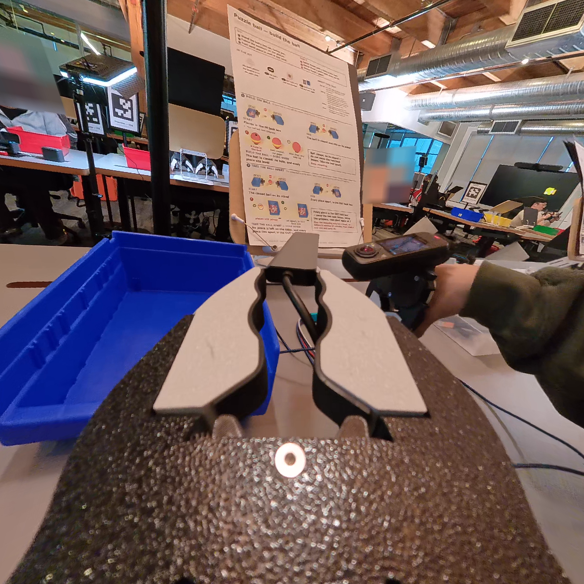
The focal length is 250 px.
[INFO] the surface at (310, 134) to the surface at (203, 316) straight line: 53.9 cm
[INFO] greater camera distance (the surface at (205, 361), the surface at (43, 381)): the surface at (43, 381)
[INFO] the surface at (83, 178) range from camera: 150.6 cm
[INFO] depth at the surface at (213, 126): 140.9 cm
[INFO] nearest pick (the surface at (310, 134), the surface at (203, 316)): the surface at (203, 316)
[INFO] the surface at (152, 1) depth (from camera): 54.3 cm
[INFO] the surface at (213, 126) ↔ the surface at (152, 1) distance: 92.9 cm
